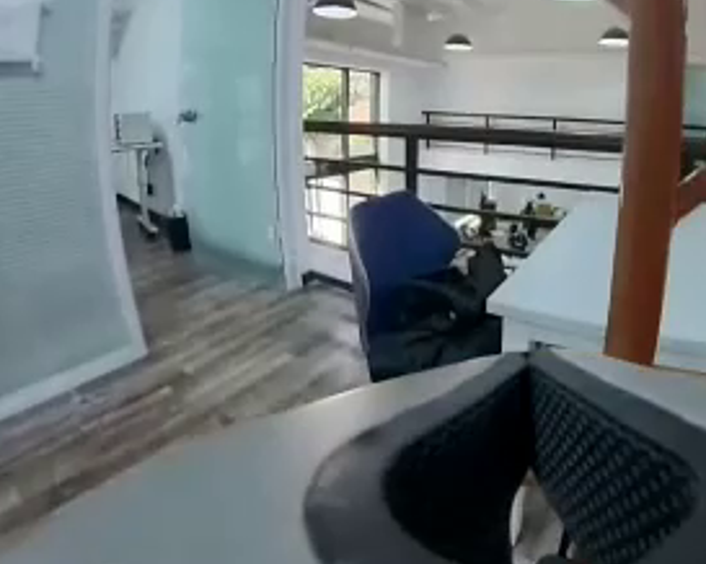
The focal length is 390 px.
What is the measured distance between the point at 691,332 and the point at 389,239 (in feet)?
2.58

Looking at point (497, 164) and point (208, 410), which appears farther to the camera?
point (497, 164)

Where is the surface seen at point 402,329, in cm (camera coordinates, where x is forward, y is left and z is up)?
(108.7, -12.6, -12.9)

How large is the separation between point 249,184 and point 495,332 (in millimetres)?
1931

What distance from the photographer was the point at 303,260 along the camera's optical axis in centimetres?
261.2

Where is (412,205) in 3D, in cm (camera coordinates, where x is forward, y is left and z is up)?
(120.1, -17.5, 23.0)

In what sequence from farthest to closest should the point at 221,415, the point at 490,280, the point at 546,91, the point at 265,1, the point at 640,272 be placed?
the point at 546,91, the point at 265,1, the point at 221,415, the point at 490,280, the point at 640,272

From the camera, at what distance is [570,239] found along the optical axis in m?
0.88

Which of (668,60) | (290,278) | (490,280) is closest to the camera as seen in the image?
(668,60)

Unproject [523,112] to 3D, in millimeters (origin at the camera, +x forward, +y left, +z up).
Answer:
(6286, -3025, 3094)

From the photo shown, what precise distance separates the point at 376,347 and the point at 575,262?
0.55 m

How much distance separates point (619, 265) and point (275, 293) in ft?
8.05

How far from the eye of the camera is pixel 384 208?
1129 mm

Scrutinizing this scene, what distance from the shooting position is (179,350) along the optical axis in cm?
205.2

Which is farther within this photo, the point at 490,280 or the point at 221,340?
the point at 221,340

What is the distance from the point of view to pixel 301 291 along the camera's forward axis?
2575 millimetres

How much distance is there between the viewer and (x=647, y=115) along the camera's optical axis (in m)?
0.14

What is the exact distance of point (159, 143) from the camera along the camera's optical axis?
10.516 ft

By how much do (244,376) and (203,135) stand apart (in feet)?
5.34

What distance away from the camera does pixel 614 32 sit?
13.094ft

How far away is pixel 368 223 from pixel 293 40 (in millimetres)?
1583

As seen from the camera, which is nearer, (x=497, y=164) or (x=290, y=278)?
(x=290, y=278)

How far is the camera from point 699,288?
22.31 inches
